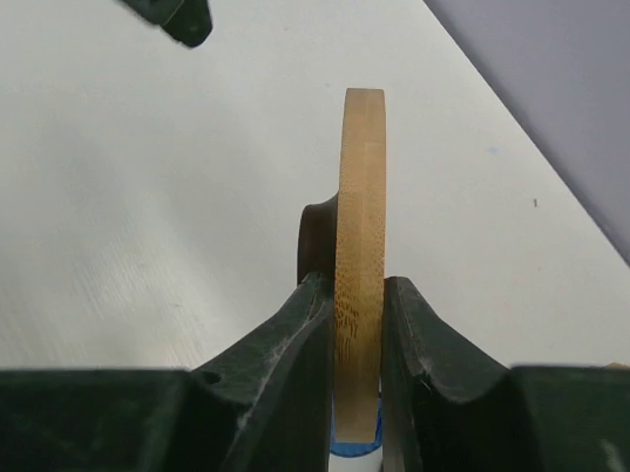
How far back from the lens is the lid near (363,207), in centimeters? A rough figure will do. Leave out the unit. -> 12
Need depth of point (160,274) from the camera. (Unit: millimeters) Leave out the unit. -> 438
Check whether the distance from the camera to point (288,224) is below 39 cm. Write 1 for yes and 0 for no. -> 0
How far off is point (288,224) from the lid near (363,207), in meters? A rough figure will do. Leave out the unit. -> 0.37
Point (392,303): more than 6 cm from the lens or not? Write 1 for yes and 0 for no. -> 1
